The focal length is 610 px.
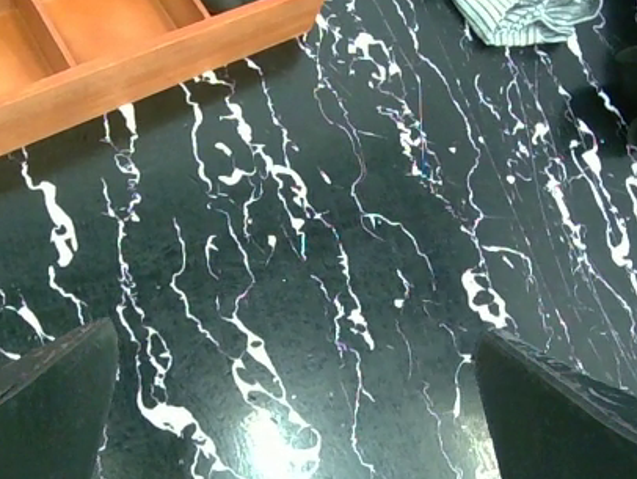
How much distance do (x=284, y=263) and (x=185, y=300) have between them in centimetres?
6.5

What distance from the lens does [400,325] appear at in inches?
15.26

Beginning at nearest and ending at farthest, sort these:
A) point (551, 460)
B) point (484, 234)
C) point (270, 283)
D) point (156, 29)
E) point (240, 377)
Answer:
point (551, 460), point (240, 377), point (270, 283), point (156, 29), point (484, 234)

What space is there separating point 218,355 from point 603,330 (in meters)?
0.271

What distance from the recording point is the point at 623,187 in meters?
0.480

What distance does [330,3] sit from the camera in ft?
1.498

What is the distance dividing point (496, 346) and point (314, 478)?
0.238m

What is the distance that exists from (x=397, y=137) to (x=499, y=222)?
0.094 metres

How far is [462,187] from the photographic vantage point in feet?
1.431

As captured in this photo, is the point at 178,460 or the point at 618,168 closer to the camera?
the point at 178,460

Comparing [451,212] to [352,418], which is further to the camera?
[451,212]

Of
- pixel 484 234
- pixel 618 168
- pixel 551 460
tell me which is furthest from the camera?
pixel 618 168

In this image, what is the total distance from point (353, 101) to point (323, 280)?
13.4 cm

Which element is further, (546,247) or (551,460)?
(546,247)

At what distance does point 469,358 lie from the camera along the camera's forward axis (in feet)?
1.293

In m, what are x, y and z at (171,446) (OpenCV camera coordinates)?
(-0.080, 0.112, 0.326)

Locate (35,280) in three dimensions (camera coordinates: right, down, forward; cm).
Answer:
(-15.7, 2.3, 33.4)

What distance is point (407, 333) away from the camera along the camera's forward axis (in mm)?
388

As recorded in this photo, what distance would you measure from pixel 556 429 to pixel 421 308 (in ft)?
0.967

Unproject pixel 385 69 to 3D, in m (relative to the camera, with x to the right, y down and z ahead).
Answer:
(0.048, -0.123, 0.451)

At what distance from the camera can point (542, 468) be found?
108 mm

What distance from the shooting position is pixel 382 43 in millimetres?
458

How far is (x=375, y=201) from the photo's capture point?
0.412 meters
